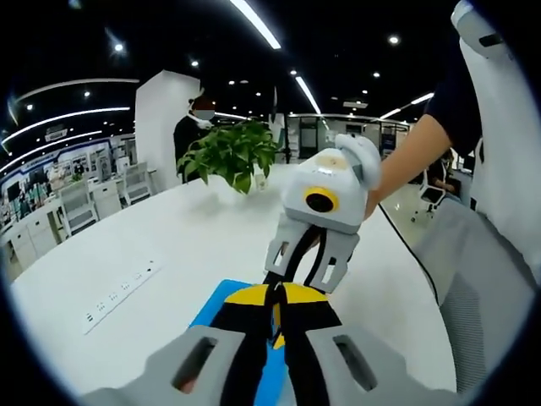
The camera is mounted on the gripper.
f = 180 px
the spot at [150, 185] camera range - 232.2 centimeters
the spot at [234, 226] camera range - 52.7 centimeters
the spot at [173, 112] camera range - 248.3 centimeters
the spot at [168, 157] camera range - 255.7 centimeters
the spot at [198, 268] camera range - 33.9 centimeters
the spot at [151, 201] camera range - 78.4 centimeters
